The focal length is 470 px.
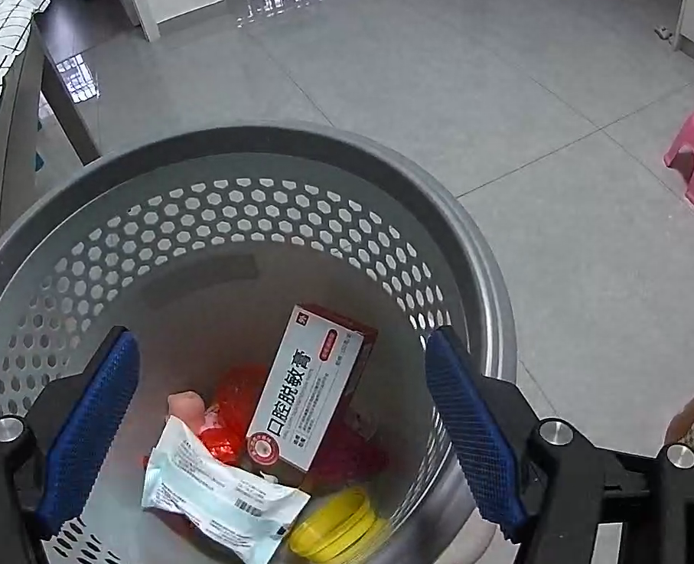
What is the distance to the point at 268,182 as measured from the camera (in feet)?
0.90

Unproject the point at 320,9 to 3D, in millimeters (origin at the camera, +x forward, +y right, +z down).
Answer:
(1970, -96, -1287)

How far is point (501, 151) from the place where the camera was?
128.3cm

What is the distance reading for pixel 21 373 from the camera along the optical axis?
218 millimetres

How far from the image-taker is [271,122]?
0.818ft

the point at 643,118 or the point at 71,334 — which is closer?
the point at 71,334

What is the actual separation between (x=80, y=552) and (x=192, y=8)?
245.7 cm

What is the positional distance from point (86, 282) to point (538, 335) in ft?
2.96

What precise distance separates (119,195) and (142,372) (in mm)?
149

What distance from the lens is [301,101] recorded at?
1508 mm

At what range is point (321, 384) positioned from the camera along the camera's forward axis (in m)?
0.30

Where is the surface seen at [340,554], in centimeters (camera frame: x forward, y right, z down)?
(30.0, 0.2, 19.7)

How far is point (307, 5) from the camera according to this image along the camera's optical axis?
201.3cm

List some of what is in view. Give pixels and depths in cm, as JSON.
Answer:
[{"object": "grey perforated basket", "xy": [471, 254], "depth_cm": 18.6}, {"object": "pale blue-green packet", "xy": [219, 499], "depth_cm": 29.0}, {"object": "yellow round lid", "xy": [341, 526], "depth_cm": 31.0}, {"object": "pink pig toy", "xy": [192, 407], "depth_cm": 36.9}]

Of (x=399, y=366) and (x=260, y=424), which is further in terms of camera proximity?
(x=260, y=424)

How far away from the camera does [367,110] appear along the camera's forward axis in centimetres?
144.0

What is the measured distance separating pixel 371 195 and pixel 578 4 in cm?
239.9

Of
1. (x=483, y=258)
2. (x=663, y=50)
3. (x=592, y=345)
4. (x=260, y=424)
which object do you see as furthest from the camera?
(x=663, y=50)
